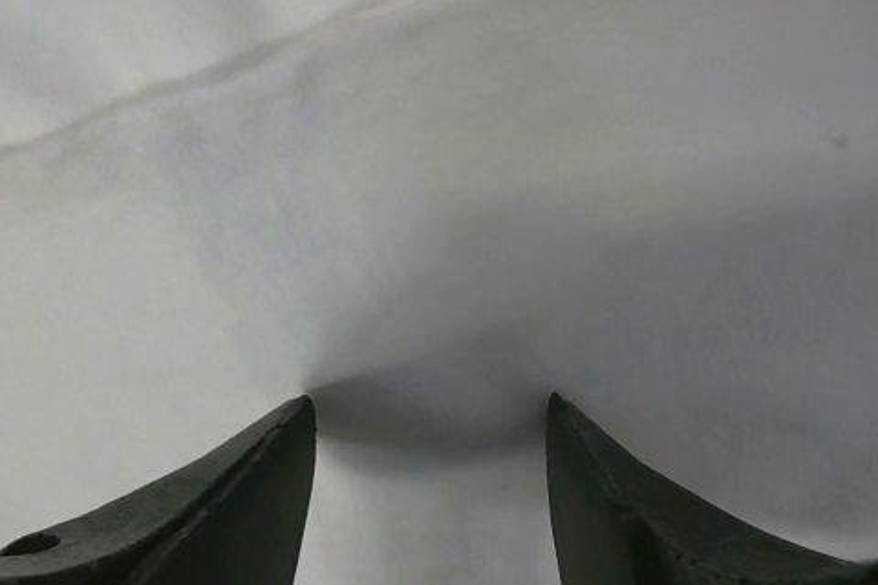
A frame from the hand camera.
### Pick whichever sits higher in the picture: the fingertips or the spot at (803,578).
the fingertips

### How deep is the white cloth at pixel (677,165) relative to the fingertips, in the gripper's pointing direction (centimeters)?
2.1 cm

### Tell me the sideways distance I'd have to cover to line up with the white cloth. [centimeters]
4.4 cm to the right

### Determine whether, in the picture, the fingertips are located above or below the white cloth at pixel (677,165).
below

